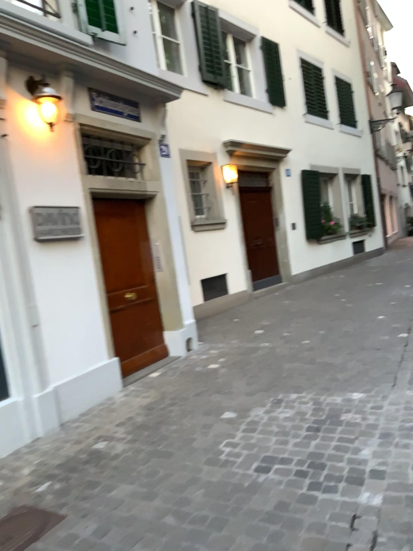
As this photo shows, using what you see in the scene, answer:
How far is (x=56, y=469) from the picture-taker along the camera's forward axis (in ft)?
9.63

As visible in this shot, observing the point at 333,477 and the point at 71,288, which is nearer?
the point at 333,477

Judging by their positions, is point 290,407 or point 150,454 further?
point 290,407

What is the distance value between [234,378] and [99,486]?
1.83 m

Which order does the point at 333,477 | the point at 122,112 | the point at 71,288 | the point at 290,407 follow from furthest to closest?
the point at 122,112, the point at 71,288, the point at 290,407, the point at 333,477

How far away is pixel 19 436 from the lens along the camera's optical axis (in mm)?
3418

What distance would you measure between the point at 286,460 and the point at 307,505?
0.45m

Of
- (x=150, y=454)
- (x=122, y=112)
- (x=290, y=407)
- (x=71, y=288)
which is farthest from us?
(x=122, y=112)

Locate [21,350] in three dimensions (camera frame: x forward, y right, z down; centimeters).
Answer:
(350, -140, 62)

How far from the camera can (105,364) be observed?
4270 millimetres

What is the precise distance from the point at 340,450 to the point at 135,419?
1.58 metres

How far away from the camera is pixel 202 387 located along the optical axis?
13.5 feet

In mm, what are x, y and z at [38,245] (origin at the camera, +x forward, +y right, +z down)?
(3684, -1334, -193)

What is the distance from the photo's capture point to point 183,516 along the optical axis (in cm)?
227

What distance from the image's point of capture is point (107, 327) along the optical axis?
453 cm

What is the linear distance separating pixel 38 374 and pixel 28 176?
1.57m

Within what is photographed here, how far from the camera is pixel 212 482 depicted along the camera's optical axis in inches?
100

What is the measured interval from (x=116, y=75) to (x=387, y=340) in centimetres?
379

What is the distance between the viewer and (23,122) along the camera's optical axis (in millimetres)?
3664

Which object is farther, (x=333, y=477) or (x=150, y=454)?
(x=150, y=454)

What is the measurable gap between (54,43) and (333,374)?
3.62m

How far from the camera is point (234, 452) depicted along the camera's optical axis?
9.38ft

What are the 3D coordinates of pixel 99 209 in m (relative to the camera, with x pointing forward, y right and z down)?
(4.70, -1.09, -0.62)
